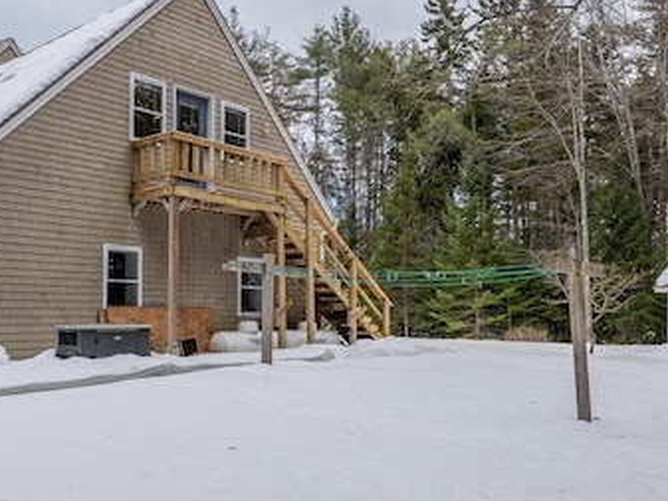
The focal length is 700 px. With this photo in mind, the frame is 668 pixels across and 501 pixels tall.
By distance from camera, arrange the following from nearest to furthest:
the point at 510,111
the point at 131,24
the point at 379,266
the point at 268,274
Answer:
1. the point at 268,274
2. the point at 131,24
3. the point at 510,111
4. the point at 379,266

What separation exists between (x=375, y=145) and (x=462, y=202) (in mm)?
6019

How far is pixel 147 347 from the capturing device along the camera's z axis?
30.9ft

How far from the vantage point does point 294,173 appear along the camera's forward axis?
14.5 metres

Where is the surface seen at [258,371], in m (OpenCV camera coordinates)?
(-0.92, 1.44, 8.42)

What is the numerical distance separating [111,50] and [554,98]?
1343 centimetres

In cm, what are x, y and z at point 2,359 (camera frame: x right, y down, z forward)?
(-433, 142, 895)

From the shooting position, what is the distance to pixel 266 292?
362 inches

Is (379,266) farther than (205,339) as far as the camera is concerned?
Yes

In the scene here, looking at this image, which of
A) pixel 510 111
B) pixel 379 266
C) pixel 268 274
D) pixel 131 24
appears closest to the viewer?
pixel 268 274

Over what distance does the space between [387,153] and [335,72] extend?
4.05 metres

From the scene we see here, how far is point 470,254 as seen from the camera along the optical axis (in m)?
21.3

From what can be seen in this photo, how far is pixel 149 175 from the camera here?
36.6 ft

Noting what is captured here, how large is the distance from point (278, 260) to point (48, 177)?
13.6ft

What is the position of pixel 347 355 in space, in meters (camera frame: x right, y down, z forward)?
(0.19, 1.62, 11.05)

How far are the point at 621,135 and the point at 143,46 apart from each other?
16.4 metres

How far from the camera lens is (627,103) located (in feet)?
67.1

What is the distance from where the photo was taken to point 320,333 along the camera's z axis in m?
13.5

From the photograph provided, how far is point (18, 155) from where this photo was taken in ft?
32.6

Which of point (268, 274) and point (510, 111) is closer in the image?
point (268, 274)

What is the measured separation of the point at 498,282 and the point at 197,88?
39.1 feet

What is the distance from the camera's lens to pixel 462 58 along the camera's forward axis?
13.4 ft
